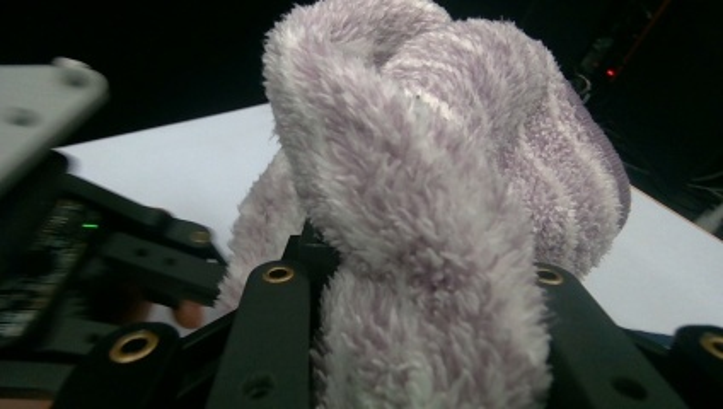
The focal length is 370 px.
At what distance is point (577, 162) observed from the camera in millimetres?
110

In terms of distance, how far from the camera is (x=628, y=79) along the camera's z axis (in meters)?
1.404

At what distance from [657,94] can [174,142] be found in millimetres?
1581

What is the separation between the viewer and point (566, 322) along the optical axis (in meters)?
0.063

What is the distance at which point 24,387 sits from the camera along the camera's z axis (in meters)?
0.100

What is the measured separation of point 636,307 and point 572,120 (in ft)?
0.816

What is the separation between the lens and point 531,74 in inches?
3.96

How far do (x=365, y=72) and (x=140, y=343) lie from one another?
0.202 feet

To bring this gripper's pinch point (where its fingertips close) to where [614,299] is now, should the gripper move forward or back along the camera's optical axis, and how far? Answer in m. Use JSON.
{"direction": "forward", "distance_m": 0.175}

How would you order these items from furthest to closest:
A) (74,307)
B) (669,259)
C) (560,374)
(669,259) > (74,307) > (560,374)

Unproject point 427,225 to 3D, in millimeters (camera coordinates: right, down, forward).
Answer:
(11, 4, 60)

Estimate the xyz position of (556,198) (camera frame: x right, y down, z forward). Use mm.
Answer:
(57, -2, 107)

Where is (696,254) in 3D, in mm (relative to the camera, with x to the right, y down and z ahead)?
(308, 47, 338)

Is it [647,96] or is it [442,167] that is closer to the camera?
[442,167]

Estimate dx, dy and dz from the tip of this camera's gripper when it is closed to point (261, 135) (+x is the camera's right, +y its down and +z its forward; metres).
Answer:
(-0.107, -0.075, 0.254)

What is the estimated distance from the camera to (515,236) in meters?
0.064

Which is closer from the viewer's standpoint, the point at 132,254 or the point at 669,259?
the point at 132,254

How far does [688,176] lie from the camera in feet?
4.103

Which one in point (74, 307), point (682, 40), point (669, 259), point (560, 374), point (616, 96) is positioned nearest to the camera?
point (560, 374)

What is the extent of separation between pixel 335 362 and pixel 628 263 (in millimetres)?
349

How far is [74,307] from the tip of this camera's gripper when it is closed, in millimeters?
104

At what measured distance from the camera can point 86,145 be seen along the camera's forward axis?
320mm

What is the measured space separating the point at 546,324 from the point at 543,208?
5.2 cm

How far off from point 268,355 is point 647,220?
1.405 feet

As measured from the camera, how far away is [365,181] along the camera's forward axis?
0.214ft

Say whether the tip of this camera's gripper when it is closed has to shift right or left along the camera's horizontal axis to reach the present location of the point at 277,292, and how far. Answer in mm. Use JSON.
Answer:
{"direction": "left", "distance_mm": 25}

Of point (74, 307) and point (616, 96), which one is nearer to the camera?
point (74, 307)
